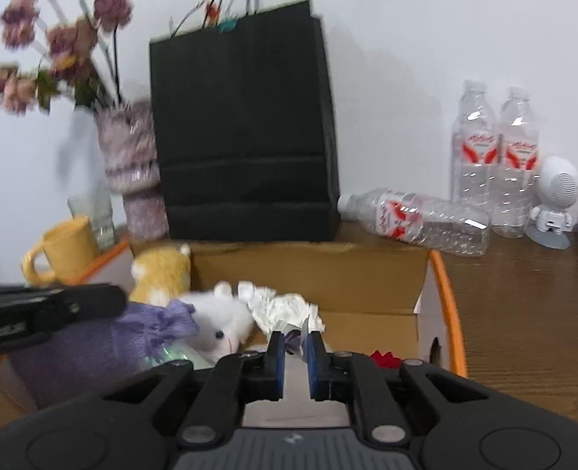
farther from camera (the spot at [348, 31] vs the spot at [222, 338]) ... the spot at [348, 31]
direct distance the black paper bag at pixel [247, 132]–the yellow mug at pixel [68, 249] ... 32.0 centimeters
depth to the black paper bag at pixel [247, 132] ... 40.1 centimeters
